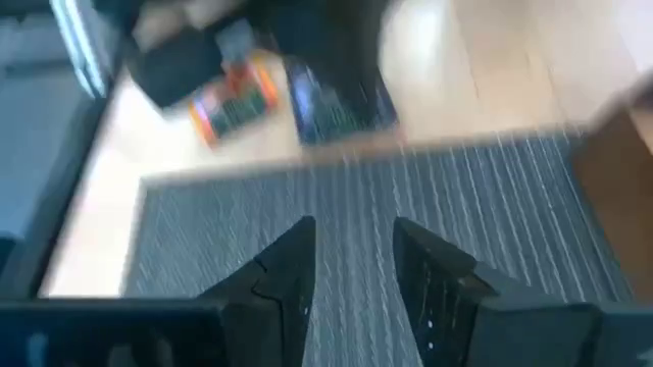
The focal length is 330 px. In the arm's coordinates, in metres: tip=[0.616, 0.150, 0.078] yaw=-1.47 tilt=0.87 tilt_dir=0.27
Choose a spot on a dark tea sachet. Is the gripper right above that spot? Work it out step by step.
Dark tea sachet: at (342, 112)
Going straight down, the gripper lands at: (373, 285)
Gap right in the image ≈ -0.012 m
Gap up in the image ≈ 0.110 m
Image right, in the arm's axes = (cos(yaw), sin(yaw)) = (cos(-1.47), sin(-1.47)) = (0.101, -0.995)
Image up, in the arm's axes = (-sin(yaw), cos(yaw)) = (0.995, 0.101)
Move = gap right · image right + gap up · image up = -0.012 · (0.101, -0.995) + 0.110 · (0.995, 0.101) = (0.108, 0.023) m
New position = tip + move = (0.616, 0.150) + (0.108, 0.023) = (0.724, 0.173) m
Distance to move = √(0.108² + 0.023²) = 0.110 m
Lined up (within 0.02 m)? 0.110 ≥ 0.02, so no
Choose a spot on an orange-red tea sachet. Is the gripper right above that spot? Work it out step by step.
Orange-red tea sachet: at (235, 97)
Going straight down, the gripper lands at: (373, 285)
Gap right in the image ≈ -0.091 m
Gap up in the image ≈ 0.136 m
Image right, in the arm's axes = (cos(yaw), sin(yaw)) = (cos(-1.47), sin(-1.47)) = (0.101, -0.995)
Image up, in the arm's axes = (-sin(yaw), cos(yaw)) = (0.995, 0.101)
Move = gap right · image right + gap up · image up = -0.091 · (0.101, -0.995) + 0.136 · (0.995, 0.101) = (0.126, 0.104) m
New position = tip + move = (0.616, 0.150) + (0.126, 0.104) = (0.742, 0.254) m
Distance to move = √(0.126² + 0.104²) = 0.163 m
Lined up (within 0.02 m)? 0.163 ≥ 0.02, so no
